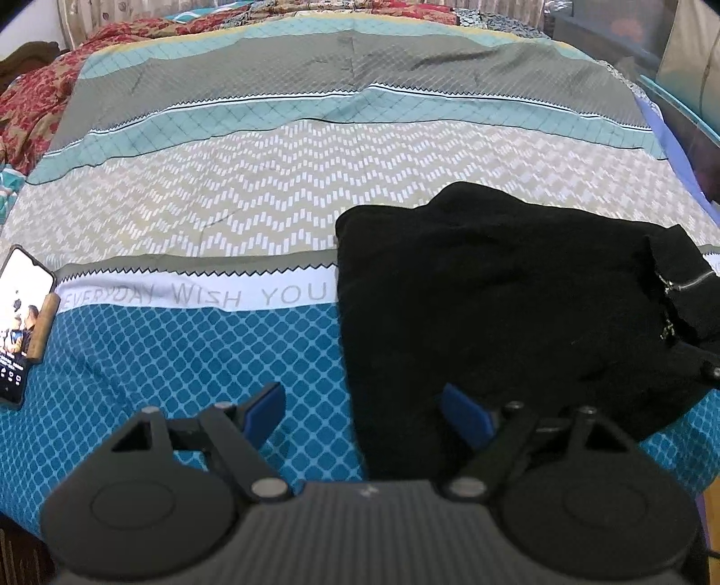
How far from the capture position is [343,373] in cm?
21.1

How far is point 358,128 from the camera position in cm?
41.4

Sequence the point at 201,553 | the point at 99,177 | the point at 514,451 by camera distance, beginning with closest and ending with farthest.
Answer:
the point at 201,553, the point at 514,451, the point at 99,177

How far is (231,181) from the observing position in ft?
1.074

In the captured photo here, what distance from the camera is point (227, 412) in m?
0.102

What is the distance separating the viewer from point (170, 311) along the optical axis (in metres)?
0.233

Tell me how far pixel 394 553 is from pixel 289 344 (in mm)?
192

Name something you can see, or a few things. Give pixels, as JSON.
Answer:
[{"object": "phone", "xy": [20, 319]}, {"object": "black pants", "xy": [503, 315]}]

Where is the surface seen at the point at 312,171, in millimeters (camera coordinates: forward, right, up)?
(349, -63, 155)

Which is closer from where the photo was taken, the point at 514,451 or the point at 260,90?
the point at 514,451

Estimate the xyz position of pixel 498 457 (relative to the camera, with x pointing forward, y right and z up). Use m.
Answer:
(0.068, 0.030, -0.034)

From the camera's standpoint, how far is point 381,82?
0.441 metres

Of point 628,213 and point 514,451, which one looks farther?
point 628,213

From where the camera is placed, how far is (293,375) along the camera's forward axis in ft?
0.698

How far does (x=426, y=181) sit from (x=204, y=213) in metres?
0.232

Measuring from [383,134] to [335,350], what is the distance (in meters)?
0.321

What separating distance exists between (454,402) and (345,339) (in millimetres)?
101

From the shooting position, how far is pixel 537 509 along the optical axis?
0.048 meters
